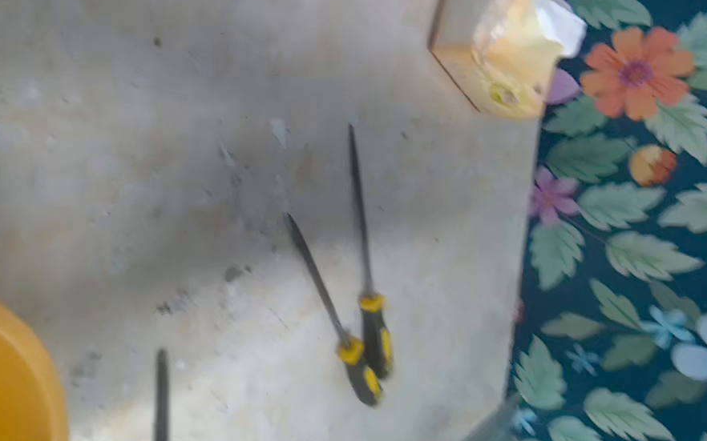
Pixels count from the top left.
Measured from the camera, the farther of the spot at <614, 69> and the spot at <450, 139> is the spot at <614, 69>.
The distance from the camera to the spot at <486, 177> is 562 mm.
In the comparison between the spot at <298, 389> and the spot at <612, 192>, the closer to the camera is the spot at <298, 389>.
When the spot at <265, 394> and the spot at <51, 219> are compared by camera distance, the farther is the spot at <265, 394>.
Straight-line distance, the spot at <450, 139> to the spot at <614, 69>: 300 mm.
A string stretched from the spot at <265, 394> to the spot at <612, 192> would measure 516 mm.
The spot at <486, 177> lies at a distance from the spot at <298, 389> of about 296 mm.
